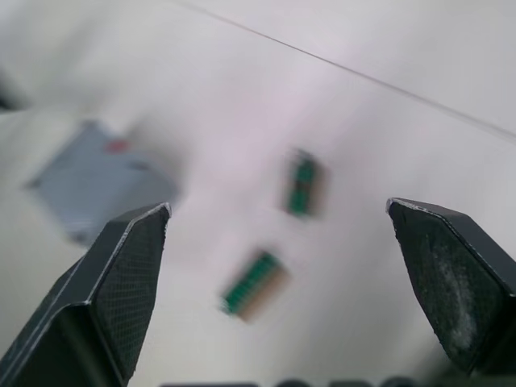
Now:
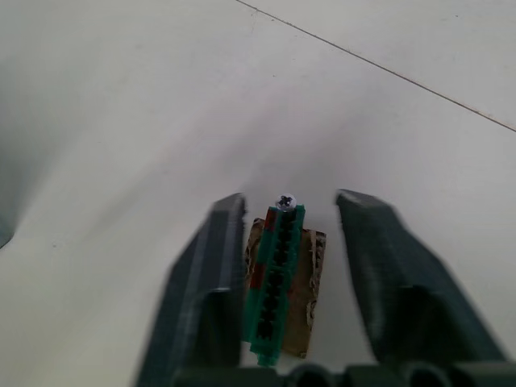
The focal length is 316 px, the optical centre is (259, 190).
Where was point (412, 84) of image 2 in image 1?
[370, 75]
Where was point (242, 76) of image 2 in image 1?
[274, 85]
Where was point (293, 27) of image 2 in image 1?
[301, 46]
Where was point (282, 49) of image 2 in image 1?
[295, 64]
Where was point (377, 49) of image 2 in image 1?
[351, 55]
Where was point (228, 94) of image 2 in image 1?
[267, 97]
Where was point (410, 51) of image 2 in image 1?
[371, 53]
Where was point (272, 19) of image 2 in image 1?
[288, 44]
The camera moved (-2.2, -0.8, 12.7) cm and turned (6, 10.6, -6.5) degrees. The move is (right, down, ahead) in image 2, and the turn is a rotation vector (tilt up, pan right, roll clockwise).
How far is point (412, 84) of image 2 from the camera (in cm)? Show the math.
Same point in image 1: (370, 75)
Lens distortion: small
With the camera's turn undone = (370, 75) rotated by (-6, -10.6, 6.5) degrees = (315, 125)
Disparity in x = 315 - 412 = -97 px
Pixels from centre = 315 - 259 = 56 px
Depth = (focal length * move right - pixels from centre * move ahead) / disparity = (316 * (-2.2) - 56 * 12.7) / (-97) = (-695.2 - 711.2) / (-97) = -1406.4 / (-97) = 14.5 cm
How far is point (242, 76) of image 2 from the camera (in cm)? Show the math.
Same point in image 1: (274, 85)
Lens distortion: small
With the camera's turn undone = (274, 85) rotated by (-6, -10.6, 6.5) degrees = (225, 119)
Disparity in y = 119 - 76 = 43 px
Pixels from centre = 119 - 190 = -71 px
Depth = (focal length * move down - pixels from centre * move ahead) / disparity = (316 * (-0.8) - (-71) * 12.7) / 43 = (-252.8 - (-901.7)) / 43 = 648.9 / 43 = 15.1 cm
